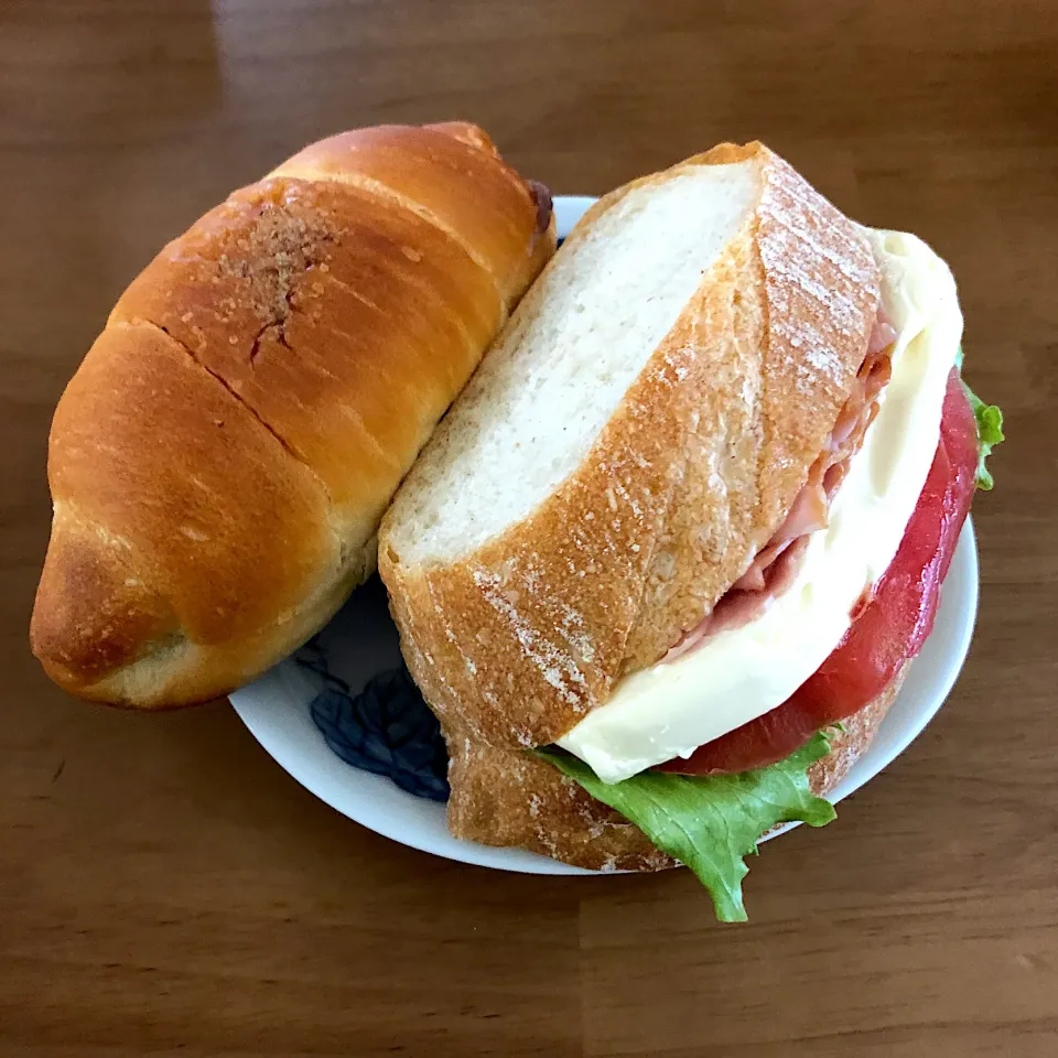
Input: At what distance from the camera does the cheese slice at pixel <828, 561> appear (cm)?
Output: The camera is 24.4 cm from the cheese slice at pixel <828, 561>.
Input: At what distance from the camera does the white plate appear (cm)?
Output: The camera is 27.1 cm from the white plate.
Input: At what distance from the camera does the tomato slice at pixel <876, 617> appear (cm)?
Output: The camera is 25.7 cm from the tomato slice at pixel <876, 617>.
